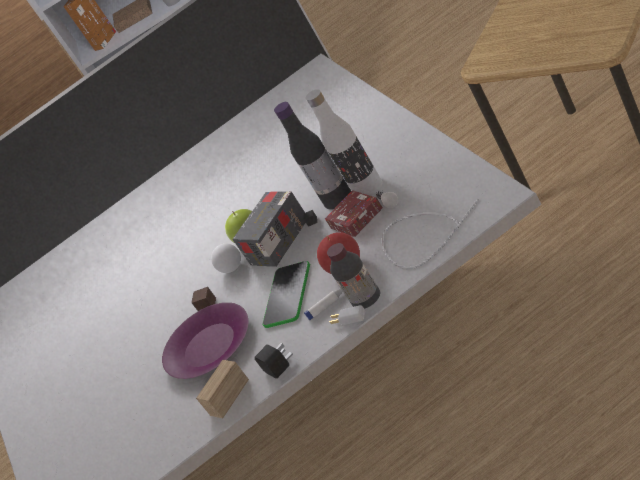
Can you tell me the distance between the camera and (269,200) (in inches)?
85.51

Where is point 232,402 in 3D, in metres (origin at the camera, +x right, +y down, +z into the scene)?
(-0.146, 0.271, 1.906)

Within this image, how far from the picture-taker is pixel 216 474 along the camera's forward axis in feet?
9.691

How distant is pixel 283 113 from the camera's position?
2.064m

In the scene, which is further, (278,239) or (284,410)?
(284,410)

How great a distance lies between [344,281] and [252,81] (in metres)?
0.878

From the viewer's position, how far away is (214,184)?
2462 millimetres

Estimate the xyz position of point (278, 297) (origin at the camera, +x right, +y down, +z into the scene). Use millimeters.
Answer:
(-74, 103, 2047)

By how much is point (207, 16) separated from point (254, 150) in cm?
31.7

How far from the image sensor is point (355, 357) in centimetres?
302.9

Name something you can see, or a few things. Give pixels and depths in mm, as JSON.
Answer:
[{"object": "plate", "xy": [205, 340], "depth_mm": 2063}, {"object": "bottle", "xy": [352, 277], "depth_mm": 1883}]

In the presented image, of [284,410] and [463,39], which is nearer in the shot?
[284,410]

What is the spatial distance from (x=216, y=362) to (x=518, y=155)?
1.609m

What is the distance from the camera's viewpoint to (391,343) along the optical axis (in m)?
3.003

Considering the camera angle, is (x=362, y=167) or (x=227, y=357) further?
(x=362, y=167)

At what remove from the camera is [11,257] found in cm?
255.9

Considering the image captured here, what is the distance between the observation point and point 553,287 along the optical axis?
2.871 metres

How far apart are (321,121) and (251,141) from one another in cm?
47.7
